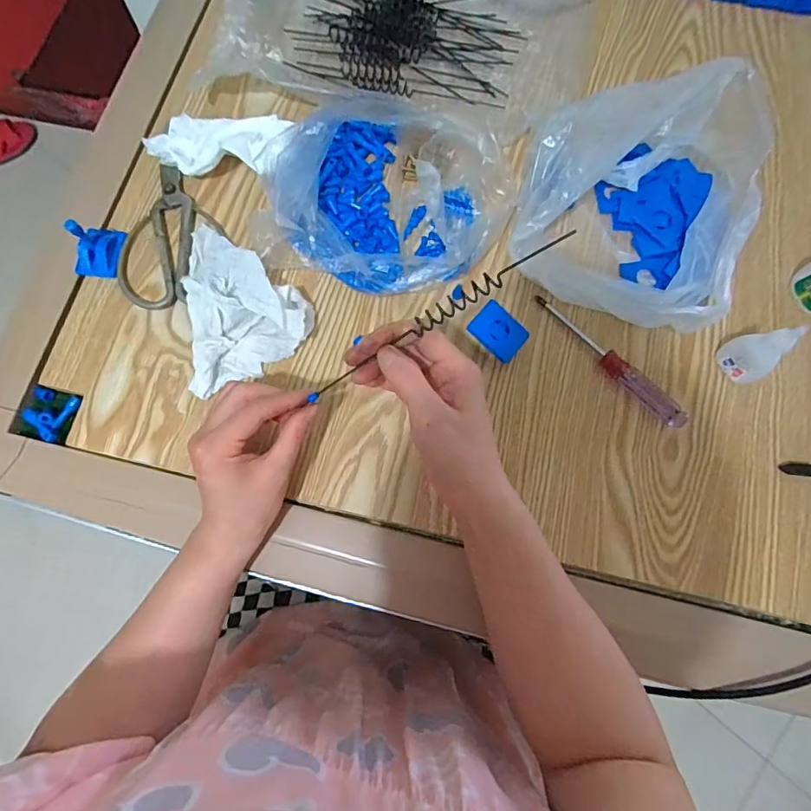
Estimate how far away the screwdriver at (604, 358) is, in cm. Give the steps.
Edges: (535, 298), (684, 424)
Physical span across the view ≈ 15.7 cm
Span in the image = √((684 − 535)² + (424 − 298)²) = 195 px
Focal length ≈ 500 px
Distance from the camera = focal length × physical span ÷ span in the image = 500 × 15.7 ÷ 195 = 40.3 cm
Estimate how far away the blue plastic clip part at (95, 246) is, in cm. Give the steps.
Edges: (67, 232), (126, 232)
Physical span across the view ≈ 4.9 cm
Span in the image = 126 − 67 = 59 px
Distance from the camera = focal length × physical span ÷ span in the image = 500 × 4.9 ÷ 59 = 41.5 cm
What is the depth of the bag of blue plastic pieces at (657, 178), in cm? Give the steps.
Edges: (686, 70), (686, 332)
Physical span across the view ≈ 21.2 cm
Span in the image = 332 − 70 = 262 px
Distance from the camera = focal length × physical span ÷ span in the image = 500 × 21.2 ÷ 262 = 40.5 cm
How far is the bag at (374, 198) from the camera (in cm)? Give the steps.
Edges: (268, 196), (513, 196)
Physical span across the view ≈ 20.4 cm
Span in the image = 513 − 268 = 245 px
Distance from the camera = focal length × physical span ÷ span in the image = 500 × 20.4 ÷ 245 = 41.6 cm
